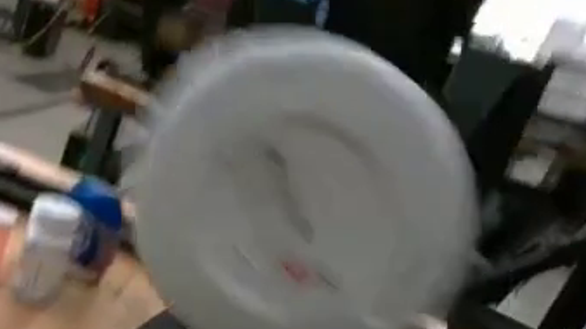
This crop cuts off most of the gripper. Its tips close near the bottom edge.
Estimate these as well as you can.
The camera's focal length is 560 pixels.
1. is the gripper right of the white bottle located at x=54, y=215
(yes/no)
Yes
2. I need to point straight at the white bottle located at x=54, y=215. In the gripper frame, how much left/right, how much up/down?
Left by 21.1 centimetres, then down by 9.6 centimetres
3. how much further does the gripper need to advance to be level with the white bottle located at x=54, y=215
34.9 centimetres
